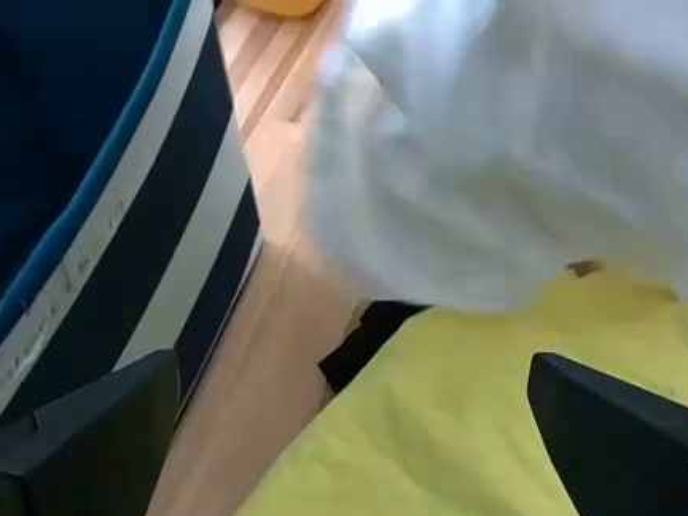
Question for the scene: gripper goes 6 inches ahead in its facing direction — is the yellow cloth at (413, 486) still beyond it?
yep

Question for the scene: gripper goes 4.4 inches ahead in its facing direction — is the dark cloth at (384, 317) still beyond it?
yep

How far does the yellow cloth at (413, 486) sit to either side of the jaws?
2.4 inches to the right

Tell me the sideways distance I'd have to cover to line up with the dark cloth at (384, 317).
2.0 inches to the right

need the TCP aimed at the yellow cloth at (413, 486), camera frame up or down?
down

